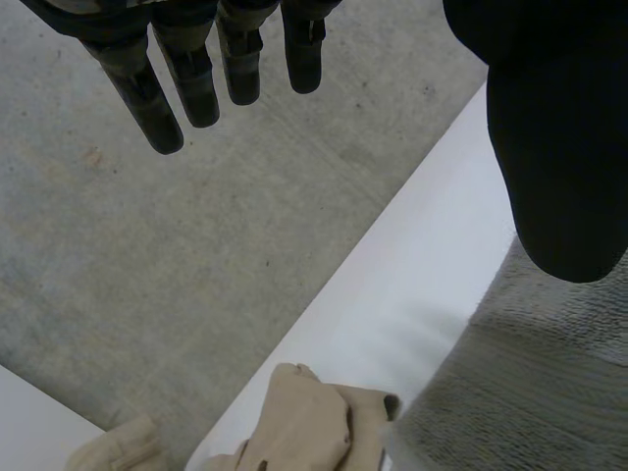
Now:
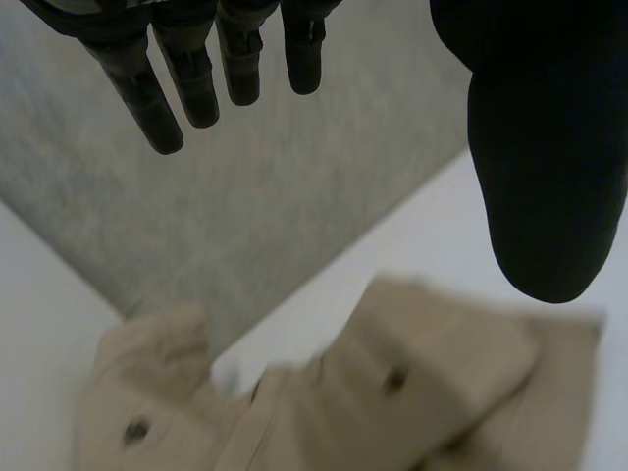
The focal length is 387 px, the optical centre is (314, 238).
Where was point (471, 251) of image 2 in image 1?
[359, 325]
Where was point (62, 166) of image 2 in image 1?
[31, 311]
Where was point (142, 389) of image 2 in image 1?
out of view
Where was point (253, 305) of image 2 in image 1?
[220, 392]
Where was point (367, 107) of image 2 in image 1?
[282, 198]
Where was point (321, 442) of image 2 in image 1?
out of view
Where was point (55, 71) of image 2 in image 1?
[13, 237]
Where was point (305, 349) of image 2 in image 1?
[250, 433]
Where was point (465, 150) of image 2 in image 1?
[381, 211]
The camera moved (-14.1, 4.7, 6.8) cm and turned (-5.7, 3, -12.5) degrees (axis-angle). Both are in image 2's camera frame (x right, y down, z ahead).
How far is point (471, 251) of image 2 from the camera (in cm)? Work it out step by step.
In image 1: (359, 325)
Lens distortion: small
Corrected for the turn = (359, 325) rotated by (5.7, -3, 12.5) degrees = (323, 291)
Disparity in x = 323 − 471 = -148 px
Pixels from centre = 323 − 314 = 9 px
Depth = (focal length × move right − pixels from centre × move ahead) / disparity = (387 × (-14.1) − 9 × 6.8) / (-148) = (-5456.7 − 61.2) / (-148) = -5517.9 / (-148) = 37.3 cm
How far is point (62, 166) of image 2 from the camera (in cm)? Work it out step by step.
In image 1: (31, 311)
Lens distortion: small
Corrected for the turn = (31, 311) rotated by (5.7, -3, 12.5) degrees = (-5, 207)
Disparity in x = -5 − 62 = -67 px
Pixels from centre = -5 − 314 = -319 px
Depth = (focal length × move right − pixels from centre × move ahead) / disparity = (387 × (-14.1) − (-319) × 6.8) / (-67) = (-5456.7 − (-2169.2)) / (-67) = -3287.5 / (-67) = 49.1 cm
